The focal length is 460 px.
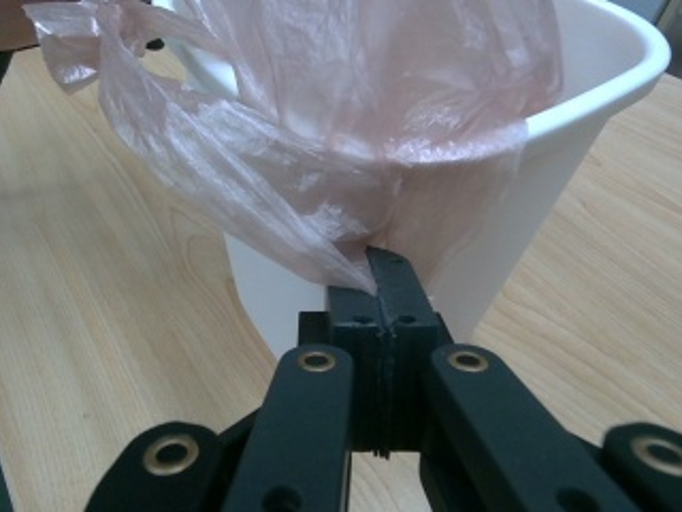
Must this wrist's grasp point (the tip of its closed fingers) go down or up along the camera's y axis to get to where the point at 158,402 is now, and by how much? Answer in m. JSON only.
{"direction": "down", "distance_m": 0.061}

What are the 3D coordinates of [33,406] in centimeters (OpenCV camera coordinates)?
(-14.5, 7.1, 21.0)

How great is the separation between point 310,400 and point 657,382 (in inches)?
9.64

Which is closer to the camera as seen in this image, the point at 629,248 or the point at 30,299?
the point at 30,299

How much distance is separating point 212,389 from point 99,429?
5.3 centimetres

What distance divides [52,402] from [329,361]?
20.1 cm

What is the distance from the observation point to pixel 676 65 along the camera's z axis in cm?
153.7

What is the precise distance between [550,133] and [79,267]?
0.841 feet

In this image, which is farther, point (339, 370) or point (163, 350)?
point (163, 350)

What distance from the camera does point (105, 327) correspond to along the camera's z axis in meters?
0.239

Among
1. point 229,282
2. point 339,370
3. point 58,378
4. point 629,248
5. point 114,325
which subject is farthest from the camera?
point 629,248

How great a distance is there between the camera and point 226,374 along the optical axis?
227 mm

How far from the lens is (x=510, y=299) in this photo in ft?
0.878

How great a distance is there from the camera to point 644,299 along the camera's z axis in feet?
0.899

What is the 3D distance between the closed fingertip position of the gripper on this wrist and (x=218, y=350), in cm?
14.6

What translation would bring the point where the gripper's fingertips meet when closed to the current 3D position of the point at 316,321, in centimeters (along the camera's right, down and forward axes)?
(-0.9, 0.4, -2.1)

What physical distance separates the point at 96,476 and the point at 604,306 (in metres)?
0.274

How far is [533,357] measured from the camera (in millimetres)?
245

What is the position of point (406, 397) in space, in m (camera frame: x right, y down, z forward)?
(0.011, 0.024, 0.080)

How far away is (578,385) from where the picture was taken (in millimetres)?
235

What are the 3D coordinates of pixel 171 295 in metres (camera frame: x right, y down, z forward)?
(-0.095, 0.022, 0.256)

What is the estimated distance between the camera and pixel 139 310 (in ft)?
0.814

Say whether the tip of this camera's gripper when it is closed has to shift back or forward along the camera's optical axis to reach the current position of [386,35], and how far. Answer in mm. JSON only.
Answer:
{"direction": "forward", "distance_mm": 24}

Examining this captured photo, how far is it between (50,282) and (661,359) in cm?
33.7

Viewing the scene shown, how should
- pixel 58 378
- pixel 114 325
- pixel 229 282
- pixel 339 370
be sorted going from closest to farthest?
pixel 339 370, pixel 58 378, pixel 114 325, pixel 229 282

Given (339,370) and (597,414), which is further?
(597,414)

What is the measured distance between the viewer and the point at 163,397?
0.712 ft
